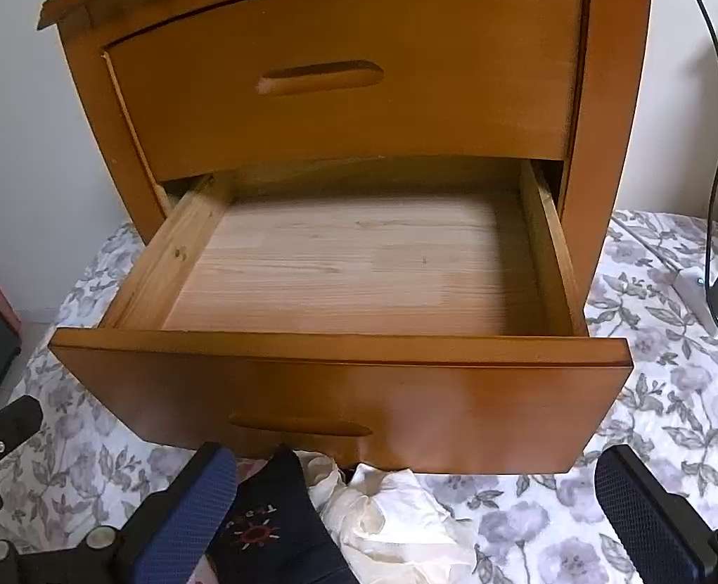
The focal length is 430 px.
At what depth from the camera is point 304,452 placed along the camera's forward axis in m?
0.296

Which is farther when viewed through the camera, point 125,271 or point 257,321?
point 125,271

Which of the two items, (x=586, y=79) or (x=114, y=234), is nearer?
(x=586, y=79)

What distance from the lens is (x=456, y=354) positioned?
0.201 metres

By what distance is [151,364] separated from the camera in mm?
248

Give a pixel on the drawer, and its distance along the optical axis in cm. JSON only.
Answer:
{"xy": [349, 273], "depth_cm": 39.5}

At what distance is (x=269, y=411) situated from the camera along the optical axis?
26.5 cm

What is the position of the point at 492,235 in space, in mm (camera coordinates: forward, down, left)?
(408, -57, -131)

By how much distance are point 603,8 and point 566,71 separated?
0.058 m

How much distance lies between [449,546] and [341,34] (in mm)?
367

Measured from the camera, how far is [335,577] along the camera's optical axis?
0.204 m

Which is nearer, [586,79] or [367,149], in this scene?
[586,79]

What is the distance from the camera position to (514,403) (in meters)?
0.215

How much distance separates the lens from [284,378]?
0.231m

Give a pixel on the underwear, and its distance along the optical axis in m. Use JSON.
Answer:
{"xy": [292, 582], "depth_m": 0.202}

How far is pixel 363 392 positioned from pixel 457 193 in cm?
30.5

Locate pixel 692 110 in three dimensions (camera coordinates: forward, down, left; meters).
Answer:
(0.532, -0.329, -0.563)

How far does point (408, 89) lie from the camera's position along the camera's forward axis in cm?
29.5

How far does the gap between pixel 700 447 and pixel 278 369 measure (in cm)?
47.8
